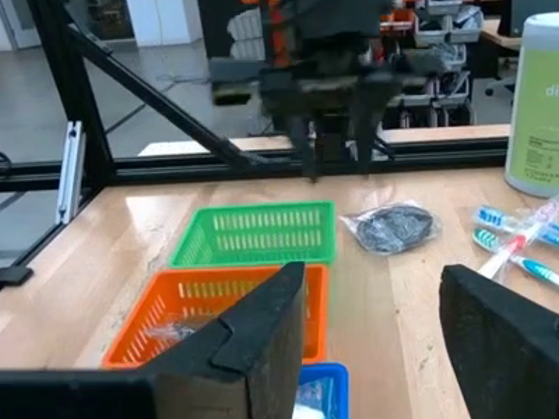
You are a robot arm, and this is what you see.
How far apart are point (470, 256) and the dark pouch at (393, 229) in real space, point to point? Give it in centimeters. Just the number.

9.0

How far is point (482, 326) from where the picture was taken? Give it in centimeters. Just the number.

7.8

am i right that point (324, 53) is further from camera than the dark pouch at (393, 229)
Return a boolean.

False

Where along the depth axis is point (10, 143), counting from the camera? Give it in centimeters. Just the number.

324.7

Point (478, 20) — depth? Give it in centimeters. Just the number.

197.2

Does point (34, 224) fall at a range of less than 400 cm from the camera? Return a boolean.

True

